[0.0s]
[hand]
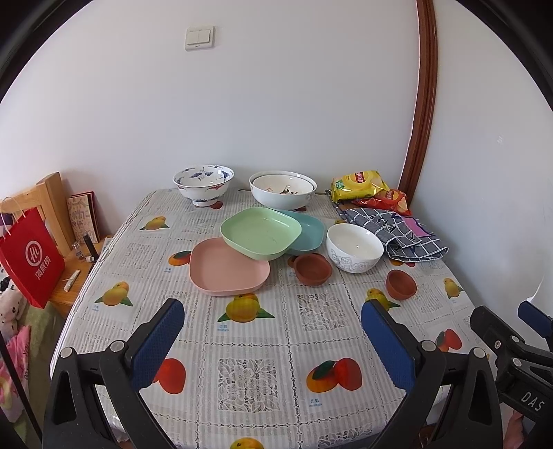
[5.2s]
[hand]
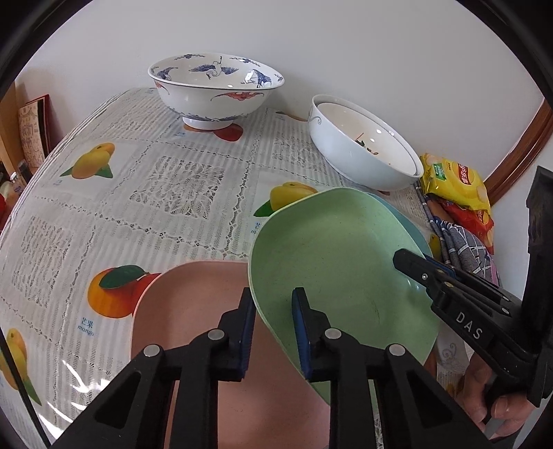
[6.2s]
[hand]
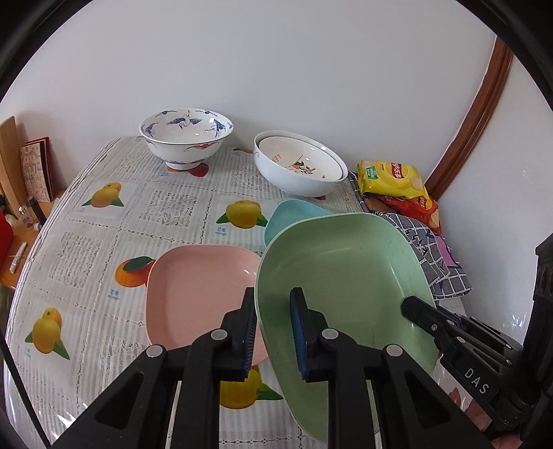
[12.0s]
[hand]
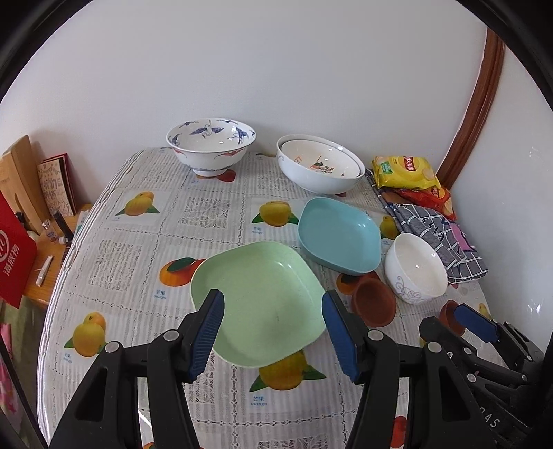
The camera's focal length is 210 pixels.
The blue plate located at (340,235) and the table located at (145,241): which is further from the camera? the blue plate
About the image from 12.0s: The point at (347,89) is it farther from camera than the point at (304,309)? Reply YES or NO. YES
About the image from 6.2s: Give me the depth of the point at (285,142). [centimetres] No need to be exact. approx. 45 cm
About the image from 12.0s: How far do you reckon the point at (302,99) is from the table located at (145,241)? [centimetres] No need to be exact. approx. 45 cm
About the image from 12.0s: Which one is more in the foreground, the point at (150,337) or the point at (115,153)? the point at (150,337)
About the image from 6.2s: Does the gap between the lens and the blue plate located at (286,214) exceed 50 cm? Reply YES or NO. NO
